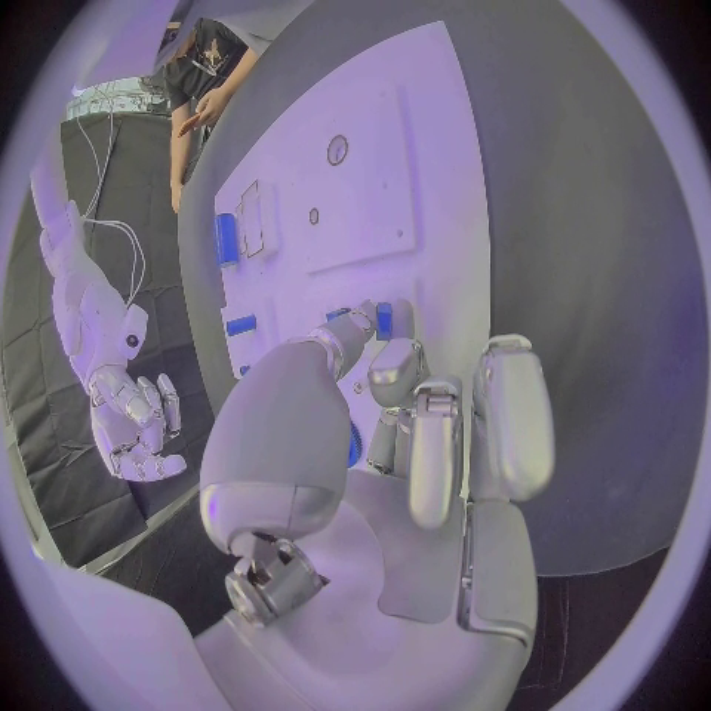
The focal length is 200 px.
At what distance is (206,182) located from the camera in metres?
0.303

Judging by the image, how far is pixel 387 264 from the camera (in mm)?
149

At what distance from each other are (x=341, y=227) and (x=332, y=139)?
7.1 cm

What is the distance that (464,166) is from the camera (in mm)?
104

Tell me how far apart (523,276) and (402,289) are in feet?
0.295

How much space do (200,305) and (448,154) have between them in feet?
1.873

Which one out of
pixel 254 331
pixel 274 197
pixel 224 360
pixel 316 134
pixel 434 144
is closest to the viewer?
pixel 434 144

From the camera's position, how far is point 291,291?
0.209m

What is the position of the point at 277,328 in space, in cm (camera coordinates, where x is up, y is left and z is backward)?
(2.8, 10.2, -23.4)

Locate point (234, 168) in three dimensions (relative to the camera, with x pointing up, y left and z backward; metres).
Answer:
(0.250, 0.207, -0.239)

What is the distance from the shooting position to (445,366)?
0.145 meters

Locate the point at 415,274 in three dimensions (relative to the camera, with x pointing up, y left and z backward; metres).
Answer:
(0.048, -0.041, -0.140)

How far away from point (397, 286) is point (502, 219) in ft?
0.287

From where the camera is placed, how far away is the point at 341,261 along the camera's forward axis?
0.540 feet

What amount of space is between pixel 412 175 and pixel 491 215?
6.0 cm

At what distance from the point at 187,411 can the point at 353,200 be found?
1.275 metres

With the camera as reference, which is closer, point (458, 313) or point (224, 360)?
point (458, 313)

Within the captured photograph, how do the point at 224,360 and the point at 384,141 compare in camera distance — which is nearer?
the point at 384,141

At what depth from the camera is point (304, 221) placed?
0.580 feet

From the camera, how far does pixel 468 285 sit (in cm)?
12.3

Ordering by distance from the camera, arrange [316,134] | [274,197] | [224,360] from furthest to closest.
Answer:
[224,360]
[274,197]
[316,134]

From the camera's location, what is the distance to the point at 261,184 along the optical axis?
18.2cm
